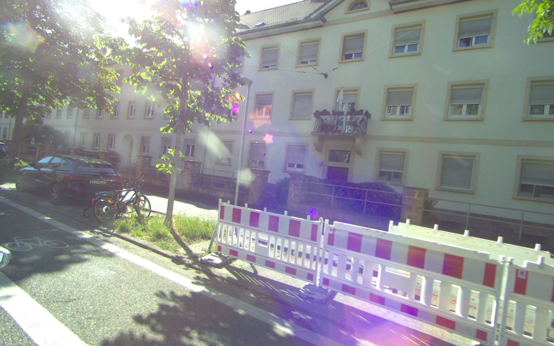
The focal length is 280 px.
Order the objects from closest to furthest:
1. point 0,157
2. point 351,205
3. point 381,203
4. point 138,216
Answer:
1. point 138,216
2. point 381,203
3. point 351,205
4. point 0,157

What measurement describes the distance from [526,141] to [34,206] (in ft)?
56.0

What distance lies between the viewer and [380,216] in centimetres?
834

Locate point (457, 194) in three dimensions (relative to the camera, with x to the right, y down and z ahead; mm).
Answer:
(7736, 572, 12310)

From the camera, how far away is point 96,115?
2857cm

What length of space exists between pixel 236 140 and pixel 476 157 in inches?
520

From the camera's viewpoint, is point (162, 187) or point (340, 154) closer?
point (162, 187)

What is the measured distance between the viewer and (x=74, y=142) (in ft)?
100

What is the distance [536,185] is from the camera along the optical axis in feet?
36.4

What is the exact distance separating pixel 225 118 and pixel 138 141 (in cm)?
2050

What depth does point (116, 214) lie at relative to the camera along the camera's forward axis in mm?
7160

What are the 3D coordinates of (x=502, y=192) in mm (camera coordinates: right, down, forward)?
(9080, 472, 11538)

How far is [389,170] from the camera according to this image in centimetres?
1395

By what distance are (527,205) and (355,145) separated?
7.32 meters

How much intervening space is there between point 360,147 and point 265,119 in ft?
21.2

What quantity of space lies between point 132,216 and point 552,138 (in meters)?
14.8

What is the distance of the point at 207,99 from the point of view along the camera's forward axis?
6.74 metres

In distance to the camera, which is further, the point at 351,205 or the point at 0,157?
the point at 0,157

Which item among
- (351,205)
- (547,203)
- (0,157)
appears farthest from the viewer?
(0,157)

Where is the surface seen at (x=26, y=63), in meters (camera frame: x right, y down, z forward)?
(-10.51, -4.69, 11.86)

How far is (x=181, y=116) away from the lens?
6806 millimetres

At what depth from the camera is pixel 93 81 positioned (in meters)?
12.5

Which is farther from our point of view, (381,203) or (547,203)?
(547,203)
